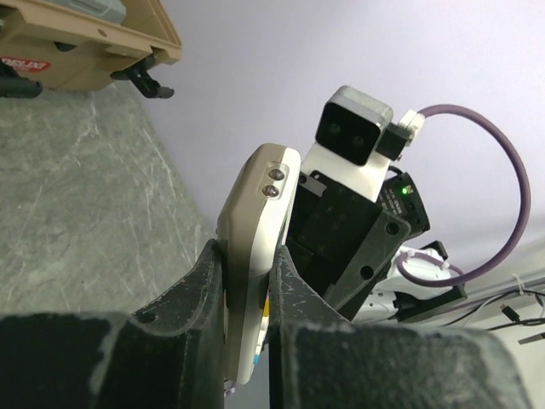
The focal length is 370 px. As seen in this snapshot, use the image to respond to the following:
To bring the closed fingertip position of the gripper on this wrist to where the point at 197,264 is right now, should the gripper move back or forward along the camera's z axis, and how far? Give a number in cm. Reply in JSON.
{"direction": "back", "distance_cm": 3.7}

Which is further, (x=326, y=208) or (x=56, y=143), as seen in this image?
(x=56, y=143)

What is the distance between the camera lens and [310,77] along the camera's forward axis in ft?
2.364

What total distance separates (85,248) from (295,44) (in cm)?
51.8

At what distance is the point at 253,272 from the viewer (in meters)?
0.110

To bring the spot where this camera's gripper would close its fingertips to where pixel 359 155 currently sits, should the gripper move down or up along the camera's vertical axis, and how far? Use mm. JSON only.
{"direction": "up", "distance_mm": 52}

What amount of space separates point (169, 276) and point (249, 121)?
0.351 metres

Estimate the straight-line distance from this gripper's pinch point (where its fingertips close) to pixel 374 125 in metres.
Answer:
0.131

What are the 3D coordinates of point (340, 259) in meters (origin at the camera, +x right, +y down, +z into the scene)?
(0.045, 0.037, 0.246)

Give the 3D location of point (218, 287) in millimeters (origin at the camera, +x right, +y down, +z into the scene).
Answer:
(-15, 23, 101)

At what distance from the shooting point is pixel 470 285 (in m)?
0.826

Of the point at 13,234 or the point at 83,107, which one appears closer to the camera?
the point at 13,234

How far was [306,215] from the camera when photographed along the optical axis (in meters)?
0.261

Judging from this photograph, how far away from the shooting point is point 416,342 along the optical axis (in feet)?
0.107

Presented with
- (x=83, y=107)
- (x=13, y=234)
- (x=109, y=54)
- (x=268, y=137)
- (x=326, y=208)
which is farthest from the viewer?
(x=268, y=137)

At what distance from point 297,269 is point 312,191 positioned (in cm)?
5.5

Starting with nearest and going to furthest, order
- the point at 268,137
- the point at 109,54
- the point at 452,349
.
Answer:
the point at 452,349
the point at 109,54
the point at 268,137

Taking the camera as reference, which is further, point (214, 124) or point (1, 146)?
point (214, 124)

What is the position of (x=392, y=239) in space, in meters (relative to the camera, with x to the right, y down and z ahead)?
(0.074, 0.022, 0.227)

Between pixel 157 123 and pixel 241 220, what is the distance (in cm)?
73.9

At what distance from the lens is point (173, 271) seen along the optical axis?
0.631 meters

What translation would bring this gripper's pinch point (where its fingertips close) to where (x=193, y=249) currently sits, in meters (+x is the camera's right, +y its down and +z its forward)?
(-0.147, 0.070, 0.573)

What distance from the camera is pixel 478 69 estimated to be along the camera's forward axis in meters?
0.691

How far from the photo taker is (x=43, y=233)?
428 millimetres

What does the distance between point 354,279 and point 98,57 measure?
439mm

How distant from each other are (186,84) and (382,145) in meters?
0.611

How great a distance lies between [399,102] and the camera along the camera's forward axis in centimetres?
72.1
